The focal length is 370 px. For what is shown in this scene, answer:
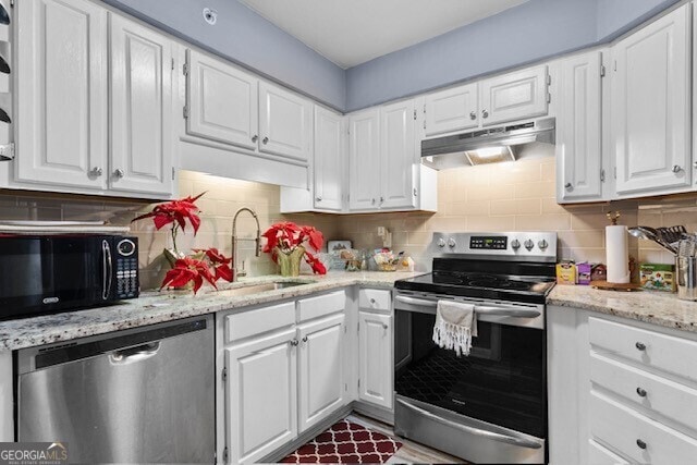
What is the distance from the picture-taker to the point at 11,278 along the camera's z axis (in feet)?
4.12

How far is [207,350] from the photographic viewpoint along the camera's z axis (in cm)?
157

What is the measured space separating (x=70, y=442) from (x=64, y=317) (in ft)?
1.35

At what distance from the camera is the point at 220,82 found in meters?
2.03

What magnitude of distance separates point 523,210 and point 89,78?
2.49 m

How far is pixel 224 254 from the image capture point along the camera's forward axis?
2.43 metres

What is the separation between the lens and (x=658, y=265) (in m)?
1.91

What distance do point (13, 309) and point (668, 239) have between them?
9.24 ft

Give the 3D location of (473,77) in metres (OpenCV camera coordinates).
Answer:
(0.80, -1.00, 2.38)

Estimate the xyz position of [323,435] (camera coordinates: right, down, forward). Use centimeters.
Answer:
(-15, 122, 221)

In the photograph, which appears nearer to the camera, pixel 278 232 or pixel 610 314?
pixel 610 314

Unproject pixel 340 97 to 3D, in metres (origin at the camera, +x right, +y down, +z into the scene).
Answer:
(-0.07, -1.08, 2.95)

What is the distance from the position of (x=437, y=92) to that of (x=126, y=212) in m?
2.06

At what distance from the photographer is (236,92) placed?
2.12 m

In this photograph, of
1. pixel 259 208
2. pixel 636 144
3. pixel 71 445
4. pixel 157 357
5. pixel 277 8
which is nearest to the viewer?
pixel 71 445

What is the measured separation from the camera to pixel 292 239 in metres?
2.54

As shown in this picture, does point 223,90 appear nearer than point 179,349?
No

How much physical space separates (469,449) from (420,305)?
30.2 inches

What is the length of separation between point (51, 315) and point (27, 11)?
44.4 inches

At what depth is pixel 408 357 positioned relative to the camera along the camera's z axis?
7.04ft

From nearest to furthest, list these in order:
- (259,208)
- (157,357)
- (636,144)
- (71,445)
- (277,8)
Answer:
(71,445)
(157,357)
(636,144)
(277,8)
(259,208)

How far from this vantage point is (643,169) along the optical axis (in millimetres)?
1773

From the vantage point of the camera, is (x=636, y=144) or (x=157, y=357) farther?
(x=636, y=144)
